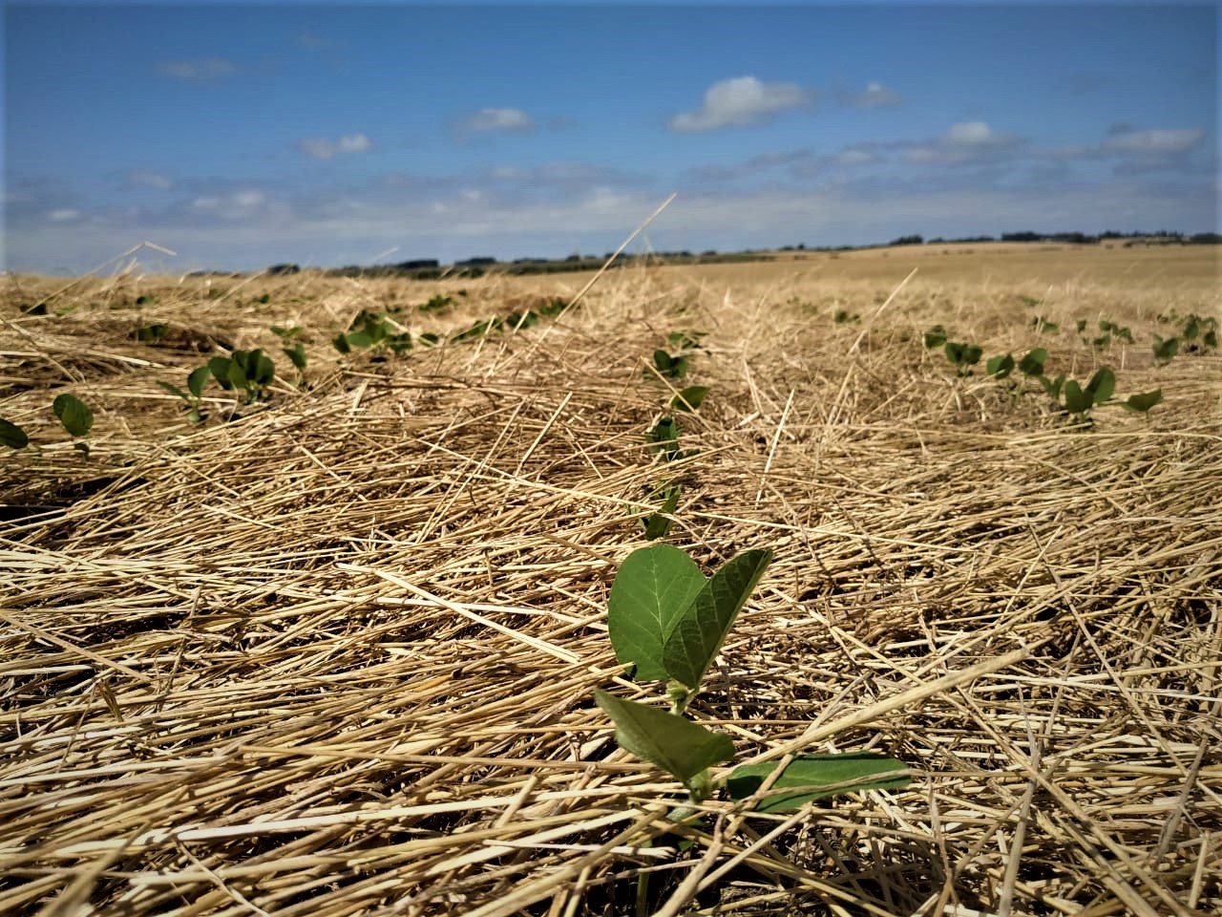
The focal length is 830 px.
Q: What's the 3D distance the small green sprout located at (684, 654) to the green soybean leaf located at (816, 779)?
A: 4.4 centimetres
Q: Estimate how far from the lens the green soybean leaf located at (816, 779) is.
A: 20.2 centimetres
Q: Measured side to side, is the small green sprout located at (684, 654) larger than 20 centimetres? Write 1 for yes and 0 for no.
A: 0
